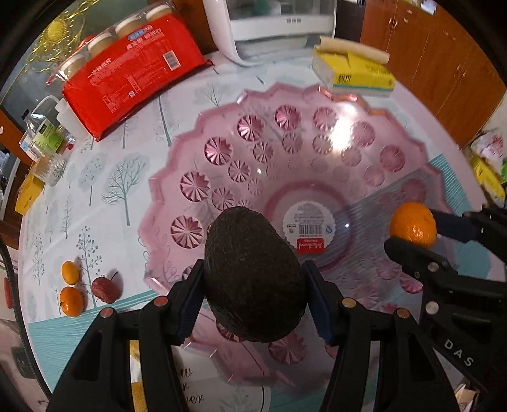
(1) Teleop here, how wide is the dark avocado located at (256, 289) so I can set the jaws?
(a) 3 cm
(b) 5 cm
Solution: b
(2) How far off is the dark avocado located at (256, 289) from whoever took this picture?
(a) 4 cm
(b) 8 cm
Solution: b
